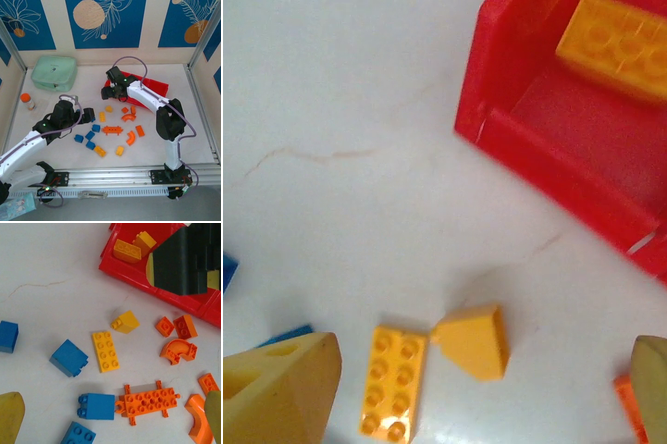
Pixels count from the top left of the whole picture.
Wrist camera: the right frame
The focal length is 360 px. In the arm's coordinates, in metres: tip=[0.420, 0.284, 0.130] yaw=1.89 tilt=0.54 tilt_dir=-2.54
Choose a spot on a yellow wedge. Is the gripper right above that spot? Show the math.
Yellow wedge: pixel (474, 340)
Going straight down, the gripper lands at: (517, 291)
Offset right in the image ~ -0.018 m
Offset up in the image ~ -0.020 m
Image right, in the arm's axes = (cos(yaw), sin(yaw)) = (cos(1.89), sin(1.89)) = (-0.314, 0.949)
Image up, in the arm's axes = (-sin(yaw), cos(yaw)) = (-0.949, -0.314)
Move = offset right * image right + offset up * image up = -0.018 * (-0.314, 0.949) + (-0.020) * (-0.949, -0.314) = (0.025, -0.011) m
New position = tip + move = (0.420, 0.284) + (0.025, -0.011) = (0.445, 0.273) m
Length of the move = sqrt(0.025**2 + (-0.011)**2) = 0.027 m
Lined up (within 0.02 m)? 0.027 >= 0.02, so no
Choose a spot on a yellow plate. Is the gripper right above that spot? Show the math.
Yellow plate: pixel (392, 381)
Going straight down, the gripper lands at: (517, 291)
Offset right in the image ~ -0.070 m
Offset up in the image ~ -0.053 m
Image right, in the arm's axes = (cos(yaw), sin(yaw)) = (cos(1.89), sin(1.89)) = (-0.314, 0.949)
Image up, in the arm's axes = (-sin(yaw), cos(yaw)) = (-0.949, -0.314)
Move = offset right * image right + offset up * image up = -0.070 * (-0.314, 0.949) + (-0.053) * (-0.949, -0.314) = (0.072, -0.050) m
New position = tip + move = (0.420, 0.284) + (0.072, -0.050) = (0.492, 0.234) m
Length of the move = sqrt(0.072**2 + (-0.050)**2) = 0.088 m
Lined up (within 0.02 m)? 0.088 >= 0.02, so no
